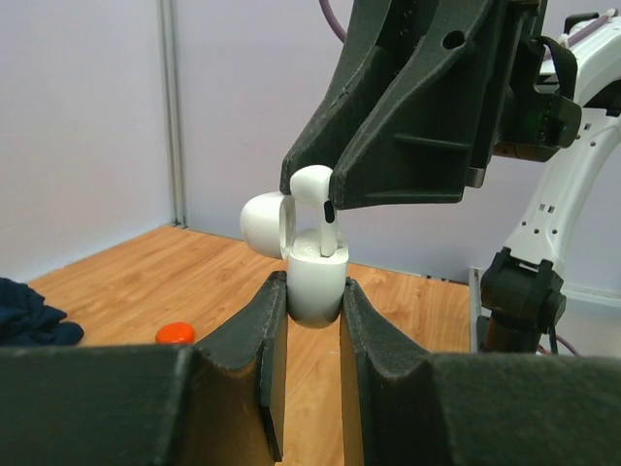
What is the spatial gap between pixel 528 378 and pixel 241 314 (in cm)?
7.9

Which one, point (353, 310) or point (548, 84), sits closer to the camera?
point (353, 310)

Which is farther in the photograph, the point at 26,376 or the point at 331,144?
the point at 331,144

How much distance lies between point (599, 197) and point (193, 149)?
87.1 cm

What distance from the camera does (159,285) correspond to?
0.65 metres

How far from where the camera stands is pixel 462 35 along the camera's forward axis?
0.462 feet

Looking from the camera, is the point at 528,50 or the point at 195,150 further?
the point at 195,150

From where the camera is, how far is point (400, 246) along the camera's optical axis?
84.1 cm

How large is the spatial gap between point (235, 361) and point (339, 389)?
16.19 inches

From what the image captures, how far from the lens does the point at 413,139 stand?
0.14 metres

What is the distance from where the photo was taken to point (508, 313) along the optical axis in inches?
17.67

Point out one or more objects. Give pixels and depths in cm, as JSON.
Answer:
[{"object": "white charging case", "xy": [315, 277], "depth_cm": 11.9}]

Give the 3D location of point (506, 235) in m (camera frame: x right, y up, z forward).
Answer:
(0.381, 0.002, 0.757)

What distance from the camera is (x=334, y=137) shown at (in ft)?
0.47

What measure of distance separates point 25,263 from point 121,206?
8.90 inches

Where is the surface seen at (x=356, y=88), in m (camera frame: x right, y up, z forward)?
(0.016, 0.058, 0.150)

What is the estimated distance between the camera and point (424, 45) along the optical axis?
0.14 meters

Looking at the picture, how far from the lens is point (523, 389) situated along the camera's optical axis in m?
0.03
